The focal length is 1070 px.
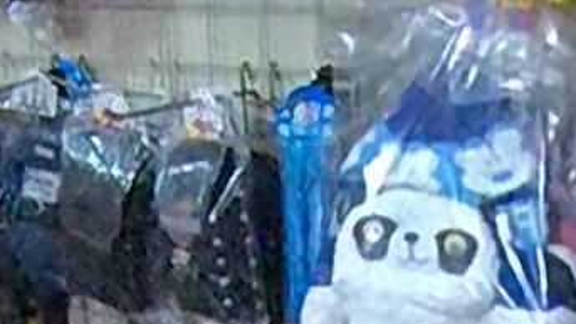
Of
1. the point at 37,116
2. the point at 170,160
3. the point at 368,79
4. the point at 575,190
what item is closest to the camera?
the point at 575,190

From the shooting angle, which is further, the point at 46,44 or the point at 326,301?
the point at 46,44

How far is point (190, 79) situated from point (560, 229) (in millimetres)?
411

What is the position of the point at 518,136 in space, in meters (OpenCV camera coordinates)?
(0.166, -0.018, 0.790)

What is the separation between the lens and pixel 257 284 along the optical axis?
3.108 ft

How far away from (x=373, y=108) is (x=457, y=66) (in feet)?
0.30

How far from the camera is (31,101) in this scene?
108.4 cm

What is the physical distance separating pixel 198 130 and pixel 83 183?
0.500ft

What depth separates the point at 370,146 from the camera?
0.82 m

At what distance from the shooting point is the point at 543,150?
2.569 feet

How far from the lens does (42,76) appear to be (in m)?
1.07

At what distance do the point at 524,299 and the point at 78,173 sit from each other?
1.528 ft

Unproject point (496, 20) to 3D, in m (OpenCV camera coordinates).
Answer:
(0.154, -0.105, 0.812)

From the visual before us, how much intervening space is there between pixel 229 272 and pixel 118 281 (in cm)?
23.5

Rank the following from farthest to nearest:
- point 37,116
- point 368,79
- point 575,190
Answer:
point 37,116, point 368,79, point 575,190

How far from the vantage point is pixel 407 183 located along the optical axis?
0.80 metres

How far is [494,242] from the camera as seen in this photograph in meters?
0.77

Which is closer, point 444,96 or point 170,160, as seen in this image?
point 444,96

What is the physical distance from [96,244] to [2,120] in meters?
0.16

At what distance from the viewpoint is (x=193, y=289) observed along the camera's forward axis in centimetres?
98.5

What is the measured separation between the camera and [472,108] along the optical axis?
802 millimetres

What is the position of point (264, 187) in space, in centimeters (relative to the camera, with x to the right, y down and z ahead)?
(-2.0, 2.2, 92.0)

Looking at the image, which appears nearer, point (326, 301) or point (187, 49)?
point (326, 301)
